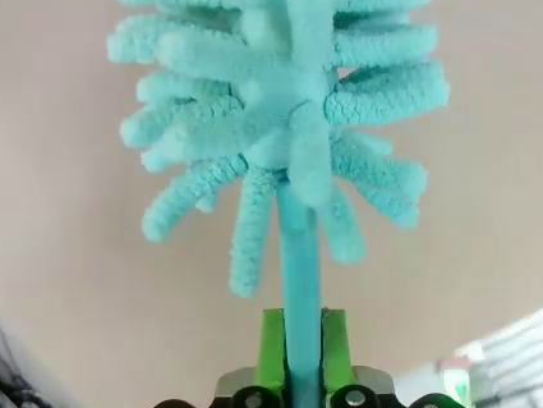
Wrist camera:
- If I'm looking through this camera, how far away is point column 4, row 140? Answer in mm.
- 255 mm
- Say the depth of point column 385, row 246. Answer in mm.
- 279 mm
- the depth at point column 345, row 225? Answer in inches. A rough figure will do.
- 4 in
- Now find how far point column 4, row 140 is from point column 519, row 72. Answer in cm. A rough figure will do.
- 31 cm
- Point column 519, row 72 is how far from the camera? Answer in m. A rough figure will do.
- 0.23 m
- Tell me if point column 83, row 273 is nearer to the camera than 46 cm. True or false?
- true
